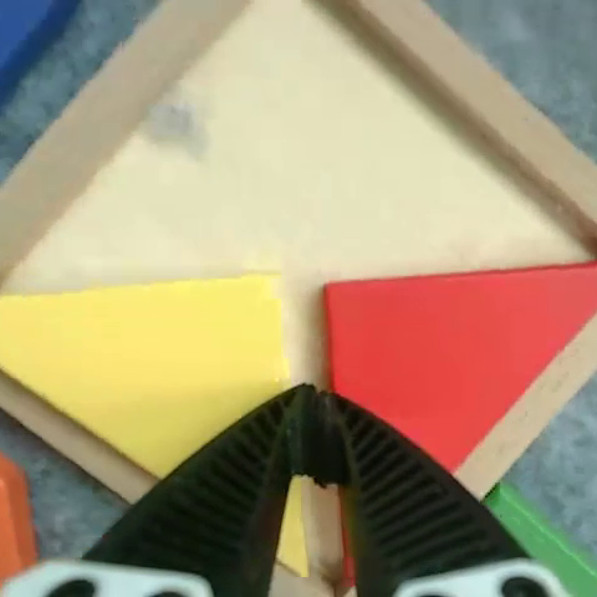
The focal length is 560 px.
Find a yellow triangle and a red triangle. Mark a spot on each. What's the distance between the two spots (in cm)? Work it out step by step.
Yellow triangle: pixel (154, 366), depth ≈ 11.3 cm
Red triangle: pixel (435, 353), depth ≈ 11.8 cm
Offset in the image plane ≈ 5.7 cm
Depth offset = 11.8 - 11.3 = 0.5 cm
Straight-line distance = √(offset in the image plane² + depth offset²) = √(5.7² + 0.5²) = 5.7 cm
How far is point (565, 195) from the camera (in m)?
0.120
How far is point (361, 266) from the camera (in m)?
0.123
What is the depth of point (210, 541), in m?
0.082
